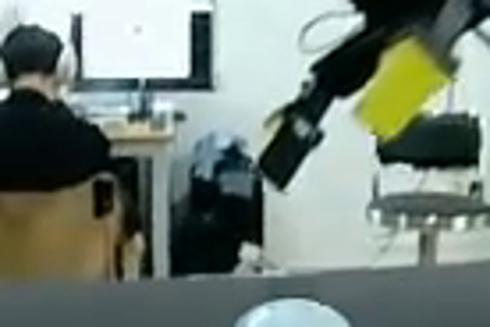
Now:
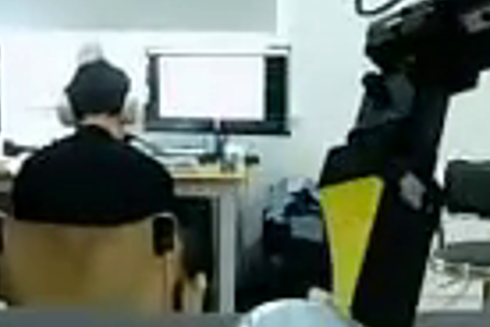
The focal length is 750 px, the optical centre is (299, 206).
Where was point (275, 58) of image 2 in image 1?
[200, 14]
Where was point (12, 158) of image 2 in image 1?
out of view
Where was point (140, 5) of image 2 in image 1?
out of view
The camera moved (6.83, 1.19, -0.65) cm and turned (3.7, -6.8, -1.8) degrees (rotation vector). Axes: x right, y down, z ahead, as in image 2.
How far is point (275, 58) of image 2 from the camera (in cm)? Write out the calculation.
Match in image 1: (200, 14)
Lens distortion: too large to triangulate
Depth ≈ 274.5 cm
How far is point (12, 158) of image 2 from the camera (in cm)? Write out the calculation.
Match in image 1: out of view, so can't triangulate
Depth ≈ 242.6 cm
